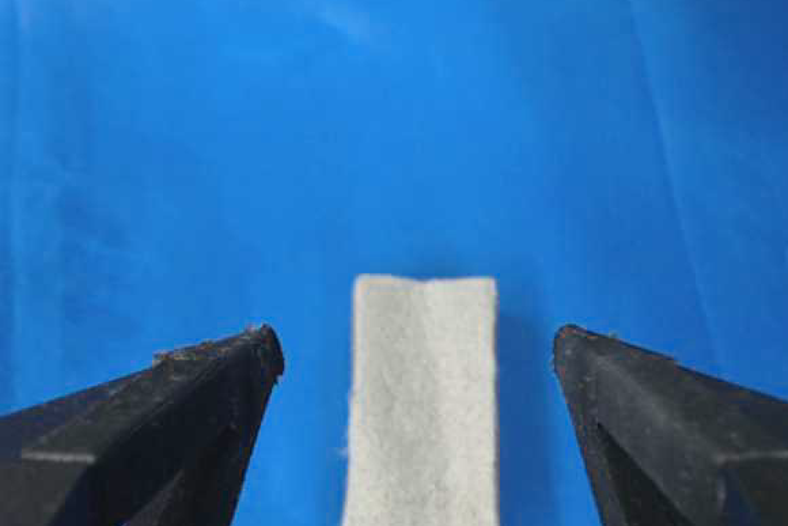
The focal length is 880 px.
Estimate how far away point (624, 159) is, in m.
0.391
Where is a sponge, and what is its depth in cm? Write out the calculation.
Position in the image: (421, 502)
Opposite edges: (349, 426), (496, 426)
Size in the image = 496 − 349 = 147 px
True size ≈ 5.4 cm
Depth = focal length × true size / size in the image = 880 × 5.4 / 147 = 32.3 cm
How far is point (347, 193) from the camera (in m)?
0.381
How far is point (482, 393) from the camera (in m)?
0.329
